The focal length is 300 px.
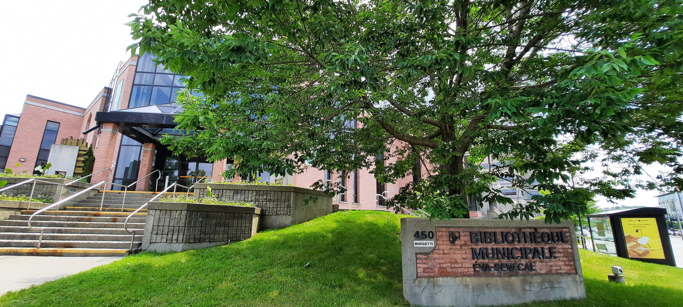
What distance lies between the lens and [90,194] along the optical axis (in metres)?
10.6

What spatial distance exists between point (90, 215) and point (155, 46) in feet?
25.1

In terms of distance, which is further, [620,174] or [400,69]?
[620,174]

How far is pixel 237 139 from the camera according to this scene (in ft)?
15.3

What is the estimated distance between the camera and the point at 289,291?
16.6ft

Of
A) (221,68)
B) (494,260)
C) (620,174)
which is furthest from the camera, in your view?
(620,174)

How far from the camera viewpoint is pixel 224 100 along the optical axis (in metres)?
6.60

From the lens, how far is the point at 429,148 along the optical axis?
7.61 m

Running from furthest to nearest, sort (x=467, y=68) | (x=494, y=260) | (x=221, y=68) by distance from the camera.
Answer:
(x=494, y=260), (x=467, y=68), (x=221, y=68)

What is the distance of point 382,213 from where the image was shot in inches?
488

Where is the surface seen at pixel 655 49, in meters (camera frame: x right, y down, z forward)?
(3.69, -1.22, 3.46)

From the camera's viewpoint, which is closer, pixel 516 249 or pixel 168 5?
pixel 168 5

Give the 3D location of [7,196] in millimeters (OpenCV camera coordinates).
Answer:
(-9907, 1270, 8773)

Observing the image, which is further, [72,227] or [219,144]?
[72,227]

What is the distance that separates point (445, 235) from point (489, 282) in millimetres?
1126

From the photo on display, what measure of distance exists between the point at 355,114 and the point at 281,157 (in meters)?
2.17

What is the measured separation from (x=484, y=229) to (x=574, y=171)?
3.01 m

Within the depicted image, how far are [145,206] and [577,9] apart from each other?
36.2 ft

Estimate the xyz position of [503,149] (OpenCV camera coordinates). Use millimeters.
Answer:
(2357, -58, 4297)

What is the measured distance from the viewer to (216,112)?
596 centimetres

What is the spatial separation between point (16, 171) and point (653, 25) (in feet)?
110

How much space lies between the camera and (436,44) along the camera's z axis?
5.10 metres

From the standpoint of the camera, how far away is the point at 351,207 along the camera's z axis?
683 inches
